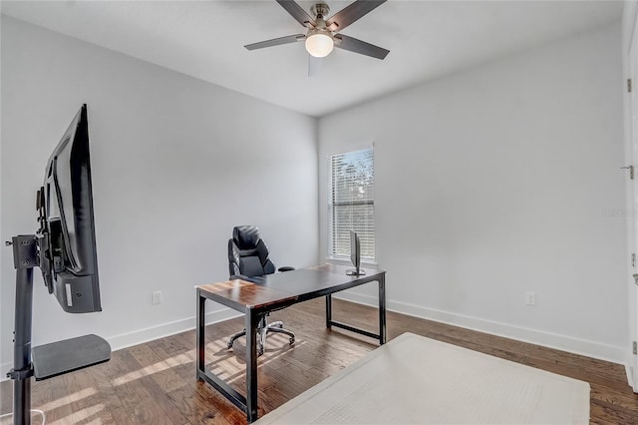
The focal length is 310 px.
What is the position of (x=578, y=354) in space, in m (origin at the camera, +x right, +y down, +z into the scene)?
(2.24, 1.23, 2.65)

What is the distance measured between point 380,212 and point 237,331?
2.28 meters

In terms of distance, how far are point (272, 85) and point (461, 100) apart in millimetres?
2161

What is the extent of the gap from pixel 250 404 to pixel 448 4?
120 inches

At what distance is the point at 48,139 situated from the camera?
2.56 meters

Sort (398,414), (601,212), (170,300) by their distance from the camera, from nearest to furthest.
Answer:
(398,414), (601,212), (170,300)

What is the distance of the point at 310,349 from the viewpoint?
2.81 m

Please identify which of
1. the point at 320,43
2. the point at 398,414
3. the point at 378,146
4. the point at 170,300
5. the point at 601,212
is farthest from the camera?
the point at 378,146

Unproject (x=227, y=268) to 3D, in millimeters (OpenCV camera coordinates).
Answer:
(-1105, 683, 3721)

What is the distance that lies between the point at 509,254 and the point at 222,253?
3.12 meters

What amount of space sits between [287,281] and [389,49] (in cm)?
233

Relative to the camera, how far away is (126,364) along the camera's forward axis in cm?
256

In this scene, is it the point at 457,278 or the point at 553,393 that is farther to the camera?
the point at 457,278

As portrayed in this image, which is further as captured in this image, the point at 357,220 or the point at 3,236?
the point at 357,220

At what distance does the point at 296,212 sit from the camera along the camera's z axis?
15.1 feet

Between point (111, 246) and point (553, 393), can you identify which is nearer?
point (553, 393)

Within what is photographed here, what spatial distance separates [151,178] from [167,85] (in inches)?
39.9

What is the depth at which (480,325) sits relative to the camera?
10.5ft

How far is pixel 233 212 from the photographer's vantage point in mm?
3828

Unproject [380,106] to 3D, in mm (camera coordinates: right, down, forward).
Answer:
(825, -1429, 4133)

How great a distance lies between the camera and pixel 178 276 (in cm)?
332

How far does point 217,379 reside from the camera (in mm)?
2162

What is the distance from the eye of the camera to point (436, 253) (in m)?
3.58
